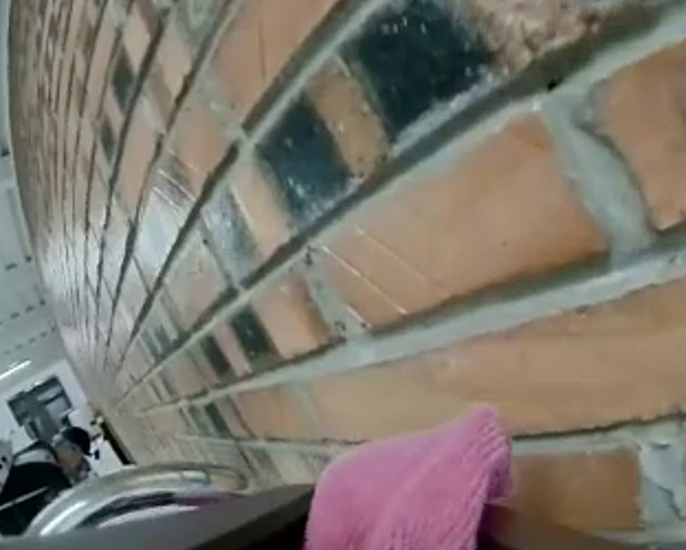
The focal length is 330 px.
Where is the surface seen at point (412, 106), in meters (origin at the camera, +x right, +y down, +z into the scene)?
(0.022, -0.056, 0.106)

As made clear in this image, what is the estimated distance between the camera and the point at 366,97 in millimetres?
115

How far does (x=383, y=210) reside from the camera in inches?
4.91

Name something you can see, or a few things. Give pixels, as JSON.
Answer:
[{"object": "faucet", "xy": [126, 491]}]

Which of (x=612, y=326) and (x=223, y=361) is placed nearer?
(x=612, y=326)

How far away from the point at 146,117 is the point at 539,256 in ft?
0.86

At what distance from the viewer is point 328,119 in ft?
0.42

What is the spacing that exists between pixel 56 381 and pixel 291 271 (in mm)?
5129

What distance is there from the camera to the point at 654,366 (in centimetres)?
7.7

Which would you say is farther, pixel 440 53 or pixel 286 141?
pixel 286 141

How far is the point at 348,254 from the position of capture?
142 millimetres

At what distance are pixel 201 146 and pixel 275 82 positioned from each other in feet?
0.24

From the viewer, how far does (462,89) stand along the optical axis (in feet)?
0.31

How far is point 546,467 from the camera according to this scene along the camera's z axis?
0.11 m

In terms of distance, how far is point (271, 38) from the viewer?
0.431 feet

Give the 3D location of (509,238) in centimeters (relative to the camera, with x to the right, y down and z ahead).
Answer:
(5.2, -1.2, 9.9)

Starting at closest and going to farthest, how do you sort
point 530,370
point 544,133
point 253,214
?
point 544,133 → point 530,370 → point 253,214
